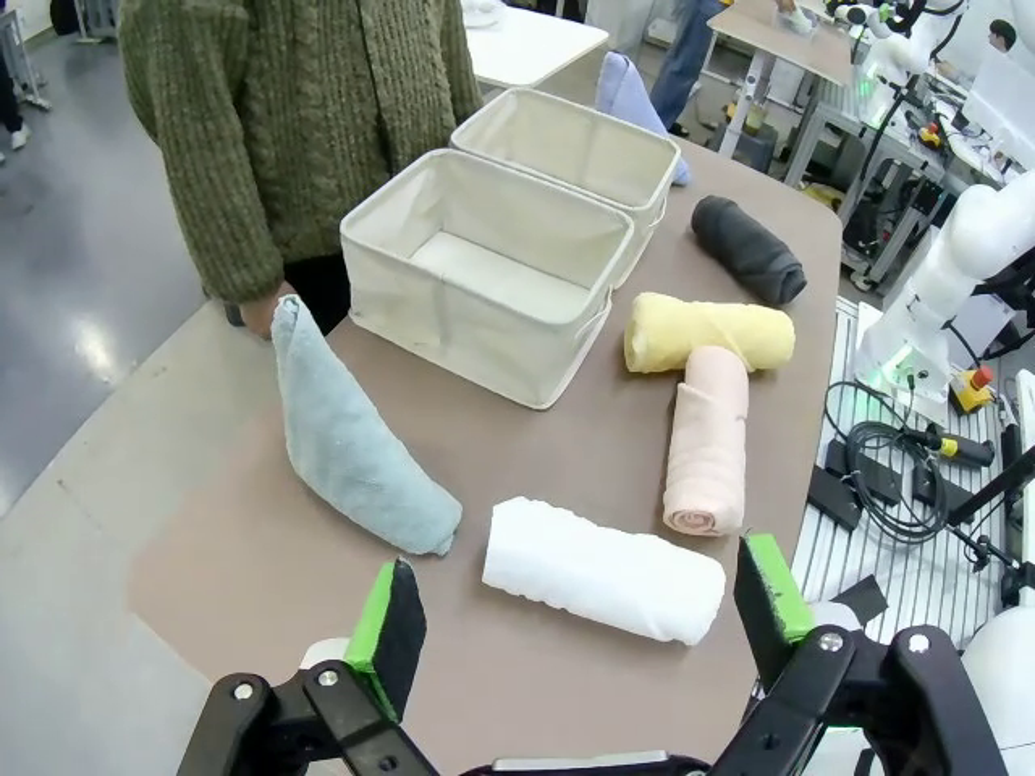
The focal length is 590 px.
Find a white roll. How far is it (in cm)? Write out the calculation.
Position in the image: (652, 589)
Edges: (587, 618), (615, 529)
Apparent size = sqrt((615 - 587)^2 + (618 - 529)^2) = 93 px
Real size ≈ 8.2 cm
Depth = focal length * real size / apparent size = 590 * 8.2 / 93 = 52.0 cm
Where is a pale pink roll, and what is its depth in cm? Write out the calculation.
Position in the image: (709, 424)
Edges: (672, 439), (745, 441)
Apparent size = sqrt((745 - 672)^2 + (441 - 439)^2) = 73 px
Real size ≈ 7.7 cm
Depth = focal length * real size / apparent size = 590 * 7.7 / 73 = 62.2 cm
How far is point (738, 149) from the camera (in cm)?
248.1
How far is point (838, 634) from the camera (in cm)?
8.4
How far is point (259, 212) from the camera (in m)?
0.630
